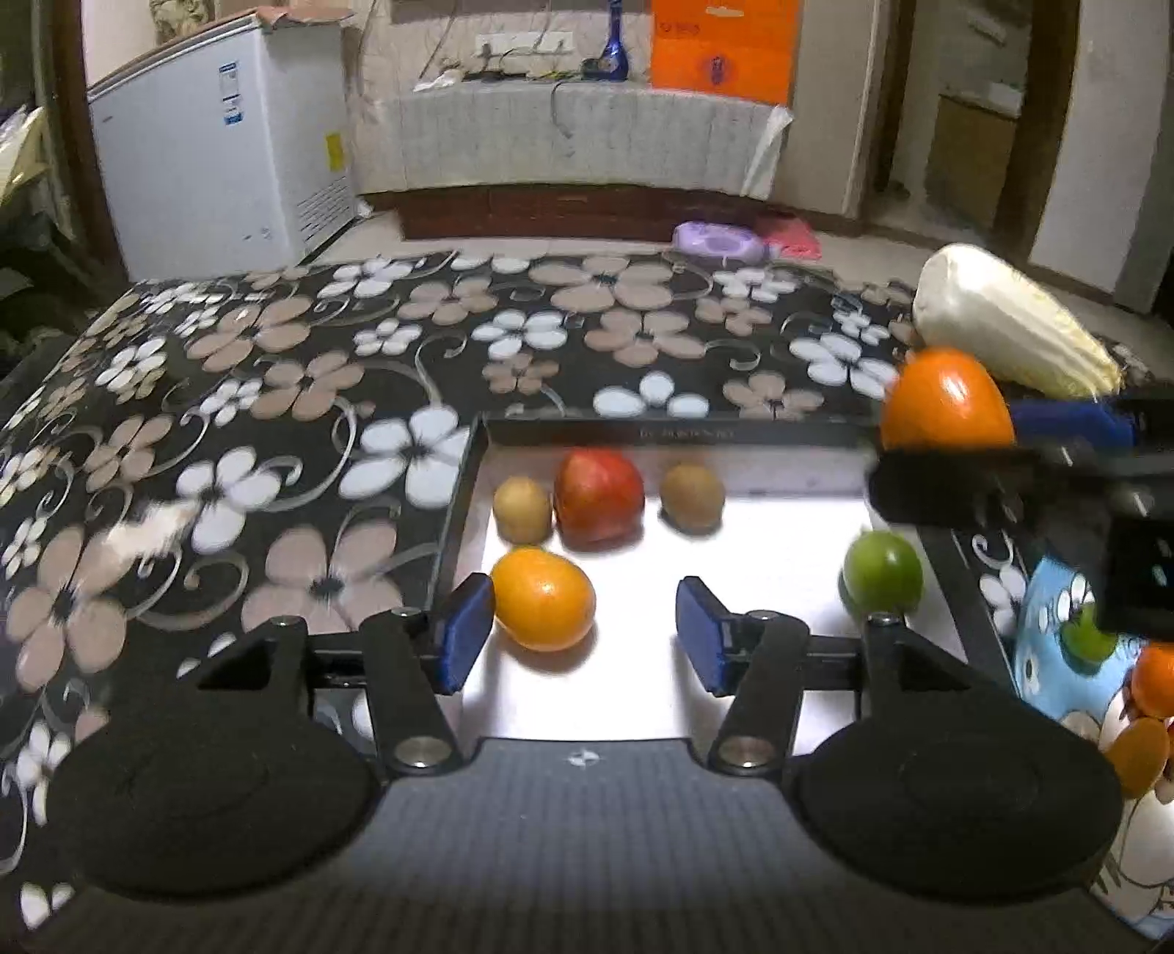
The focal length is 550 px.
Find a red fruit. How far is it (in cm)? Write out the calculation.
Pixel: (596, 485)
Edges: (599, 449), (599, 544)
Apparent span = 544 - 449 = 95 px
Actual span: about 3.5 cm
Distance from the camera = focal length * actual span / apparent span = 550 * 3.5 / 95 = 20.3 cm
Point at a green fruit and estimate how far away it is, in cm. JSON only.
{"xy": [882, 568], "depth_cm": 17.3}
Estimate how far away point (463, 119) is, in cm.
134.5
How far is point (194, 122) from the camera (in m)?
1.077
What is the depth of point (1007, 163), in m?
1.834
